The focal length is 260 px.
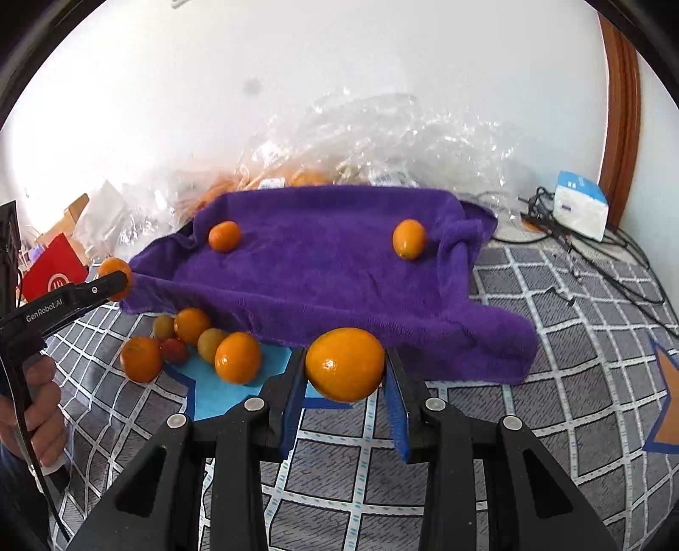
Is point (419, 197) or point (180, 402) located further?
point (419, 197)

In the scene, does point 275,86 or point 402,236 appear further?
point 275,86

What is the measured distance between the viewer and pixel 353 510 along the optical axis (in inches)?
3.78

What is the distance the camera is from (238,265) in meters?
0.26

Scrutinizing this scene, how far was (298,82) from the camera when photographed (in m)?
0.34

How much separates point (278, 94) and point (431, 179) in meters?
0.31

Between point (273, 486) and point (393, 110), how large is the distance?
1.511 feet

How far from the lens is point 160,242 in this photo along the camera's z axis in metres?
0.26

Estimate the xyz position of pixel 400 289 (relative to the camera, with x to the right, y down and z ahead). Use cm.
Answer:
(4.4, 0.1, 20.5)

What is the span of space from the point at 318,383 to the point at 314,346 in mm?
16

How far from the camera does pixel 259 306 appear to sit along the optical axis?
16.7 cm

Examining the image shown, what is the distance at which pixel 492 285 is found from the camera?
202mm

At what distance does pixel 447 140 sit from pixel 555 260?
221 mm

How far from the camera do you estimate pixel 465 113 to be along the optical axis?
0.33 m

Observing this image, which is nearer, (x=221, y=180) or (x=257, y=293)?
(x=257, y=293)

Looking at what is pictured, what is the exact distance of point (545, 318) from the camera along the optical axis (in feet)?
0.53

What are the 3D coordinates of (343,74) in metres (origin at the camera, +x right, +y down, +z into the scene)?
(-0.001, -0.350, 0.322)
